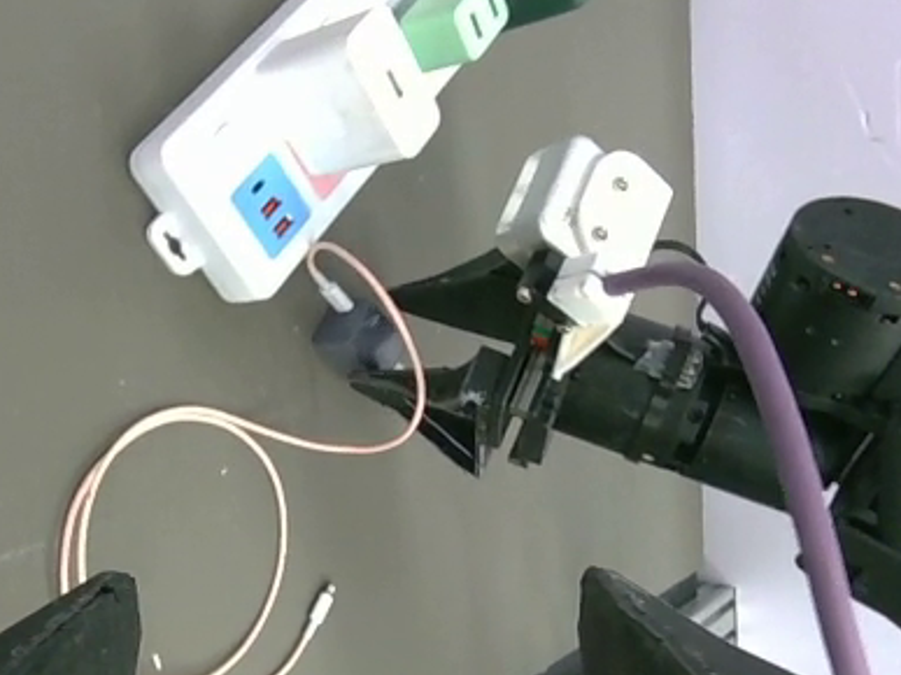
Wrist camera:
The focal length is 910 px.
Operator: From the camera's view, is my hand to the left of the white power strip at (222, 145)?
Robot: no
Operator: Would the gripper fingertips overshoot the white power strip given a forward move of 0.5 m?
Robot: yes
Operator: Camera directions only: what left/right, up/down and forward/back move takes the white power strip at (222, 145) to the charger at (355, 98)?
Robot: 0.054 m right / 0.014 m up / 0.012 m back
